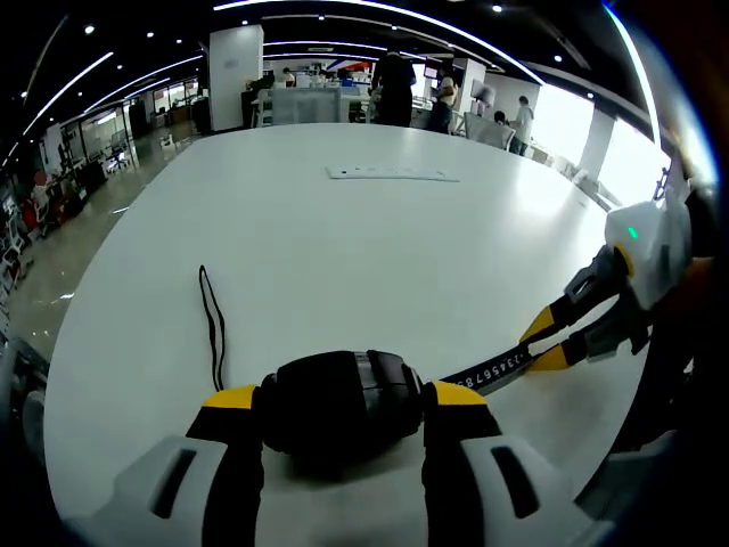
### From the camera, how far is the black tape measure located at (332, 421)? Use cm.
approximately 7.8 centimetres

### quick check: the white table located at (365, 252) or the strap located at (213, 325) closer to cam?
the strap

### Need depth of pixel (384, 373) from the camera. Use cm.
approximately 9.3 centimetres

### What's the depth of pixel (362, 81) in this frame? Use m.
approximately 4.222 metres

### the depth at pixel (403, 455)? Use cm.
approximately 13.0 centimetres

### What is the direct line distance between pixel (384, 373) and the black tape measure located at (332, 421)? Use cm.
approximately 2.9 centimetres

